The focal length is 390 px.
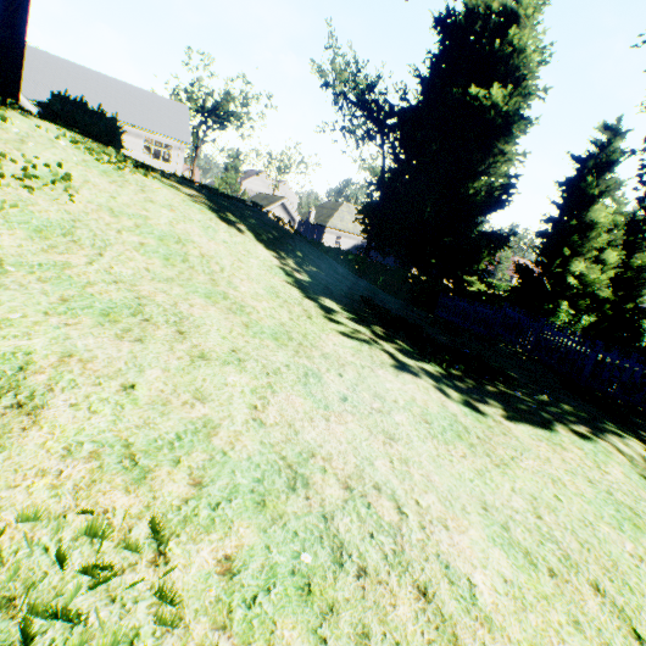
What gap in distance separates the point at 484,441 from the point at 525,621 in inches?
72.7

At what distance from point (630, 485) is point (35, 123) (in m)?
9.57

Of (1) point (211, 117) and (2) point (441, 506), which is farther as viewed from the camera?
(1) point (211, 117)

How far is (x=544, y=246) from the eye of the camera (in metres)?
31.1

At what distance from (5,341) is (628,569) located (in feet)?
13.3

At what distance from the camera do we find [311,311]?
5.40m

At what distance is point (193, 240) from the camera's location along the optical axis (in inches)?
219

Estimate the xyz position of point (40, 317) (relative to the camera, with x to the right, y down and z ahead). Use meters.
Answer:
(-1.88, -0.04, 2.70)

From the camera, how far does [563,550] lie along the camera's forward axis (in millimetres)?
2349

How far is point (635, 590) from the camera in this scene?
7.37 ft

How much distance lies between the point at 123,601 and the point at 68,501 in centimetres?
49

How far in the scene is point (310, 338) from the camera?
4.41 m

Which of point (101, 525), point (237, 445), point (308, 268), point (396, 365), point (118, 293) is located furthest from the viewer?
point (308, 268)

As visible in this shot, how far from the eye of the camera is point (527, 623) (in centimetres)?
176

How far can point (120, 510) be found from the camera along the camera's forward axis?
5.37ft

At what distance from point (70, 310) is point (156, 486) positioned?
5.83ft

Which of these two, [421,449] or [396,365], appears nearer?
[421,449]

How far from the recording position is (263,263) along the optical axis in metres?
6.54

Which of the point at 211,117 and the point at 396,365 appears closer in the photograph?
the point at 396,365

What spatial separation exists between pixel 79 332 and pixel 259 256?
4.25 metres

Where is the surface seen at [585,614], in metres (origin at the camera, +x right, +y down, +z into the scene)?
(1.35, 1.50, 1.94)

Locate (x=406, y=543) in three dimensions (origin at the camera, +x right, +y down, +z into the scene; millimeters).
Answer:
(422, 1103, 1934)

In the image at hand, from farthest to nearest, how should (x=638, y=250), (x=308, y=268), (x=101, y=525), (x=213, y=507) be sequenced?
(x=638, y=250)
(x=308, y=268)
(x=213, y=507)
(x=101, y=525)
